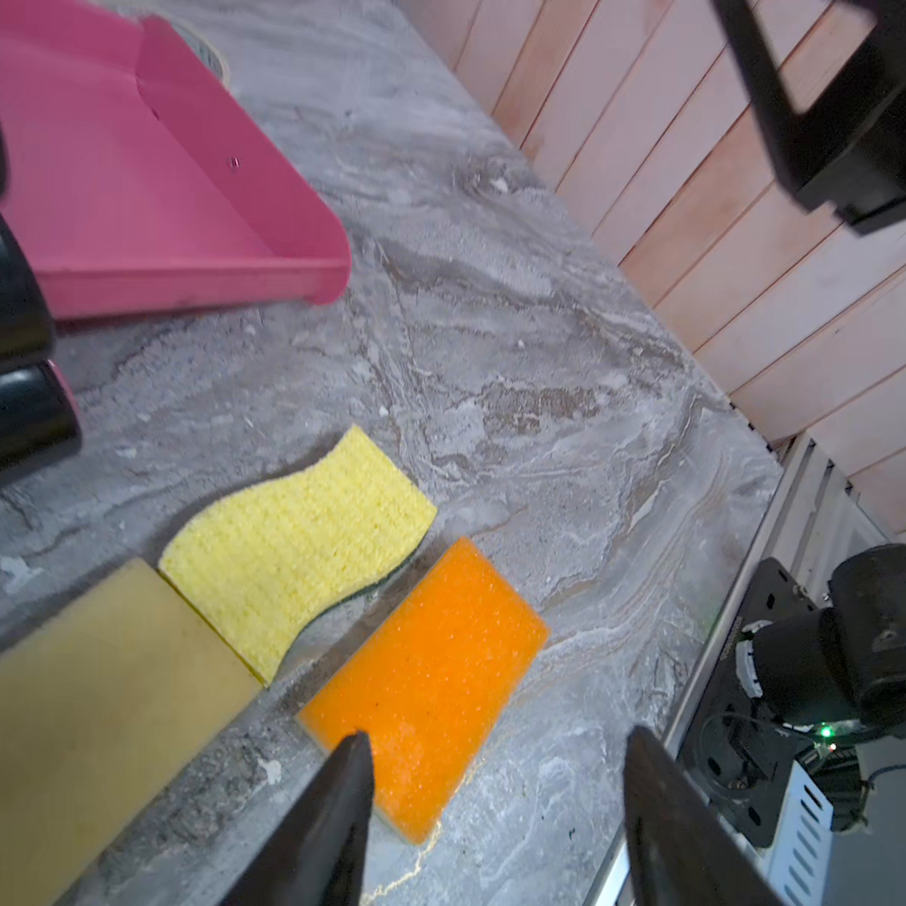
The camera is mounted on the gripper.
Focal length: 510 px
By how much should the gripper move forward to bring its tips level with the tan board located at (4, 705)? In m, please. approx. 0.051 meters
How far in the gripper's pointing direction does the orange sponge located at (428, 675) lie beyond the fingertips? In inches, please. approx. 4.1 inches
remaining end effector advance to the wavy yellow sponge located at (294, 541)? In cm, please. approx. 12.6 centimeters
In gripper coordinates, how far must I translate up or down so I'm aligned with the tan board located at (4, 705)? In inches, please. down by 2.0 inches
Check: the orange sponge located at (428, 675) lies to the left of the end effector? yes
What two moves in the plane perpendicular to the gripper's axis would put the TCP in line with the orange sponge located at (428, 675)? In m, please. left by 0.031 meters / down by 0.098 meters
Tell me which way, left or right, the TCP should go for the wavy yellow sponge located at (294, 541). left
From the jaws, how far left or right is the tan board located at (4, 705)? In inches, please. left by 6.3 inches
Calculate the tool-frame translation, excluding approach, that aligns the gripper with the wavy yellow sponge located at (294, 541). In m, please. left by 0.090 meters / down by 0.044 meters
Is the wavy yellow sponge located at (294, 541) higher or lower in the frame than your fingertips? higher
